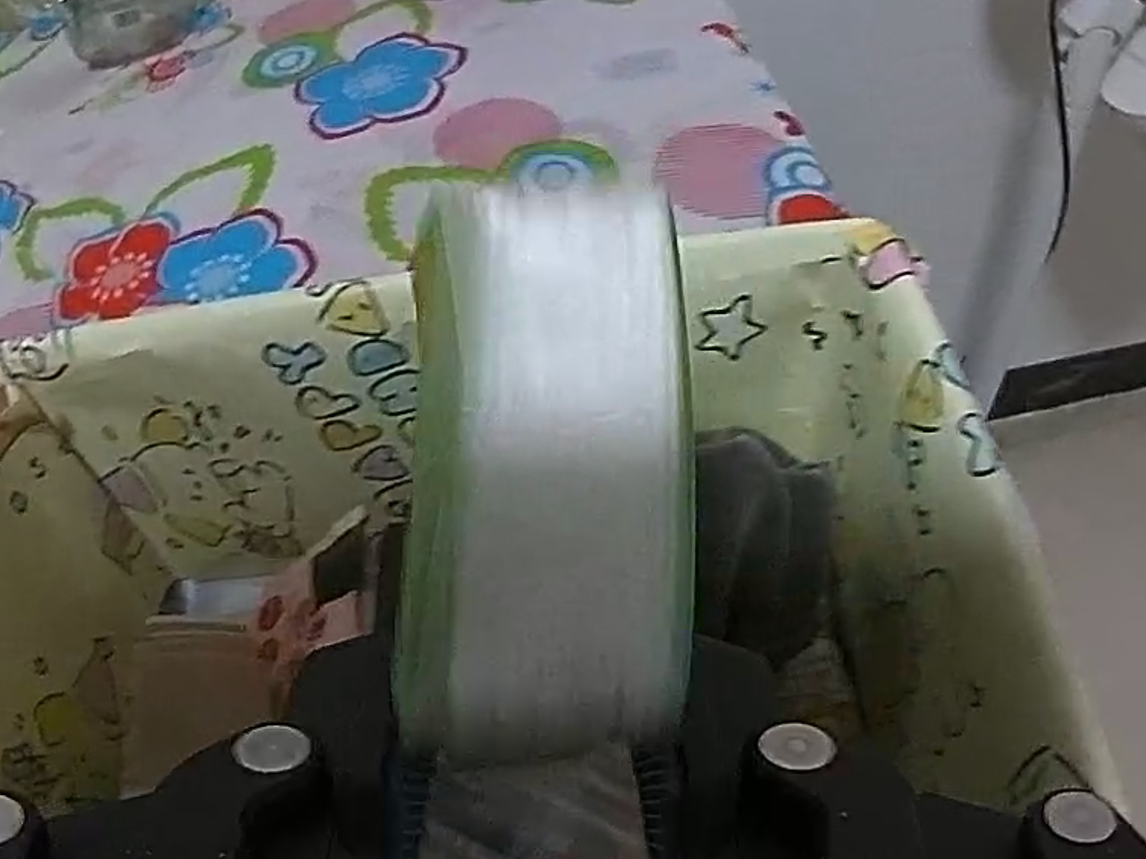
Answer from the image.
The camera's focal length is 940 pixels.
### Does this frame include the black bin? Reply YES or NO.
NO.

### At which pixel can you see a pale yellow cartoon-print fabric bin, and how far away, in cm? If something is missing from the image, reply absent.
(975, 509), 12.9 centimeters

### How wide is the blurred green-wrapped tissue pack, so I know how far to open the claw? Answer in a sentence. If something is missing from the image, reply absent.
I'd estimate 2.4 centimeters.

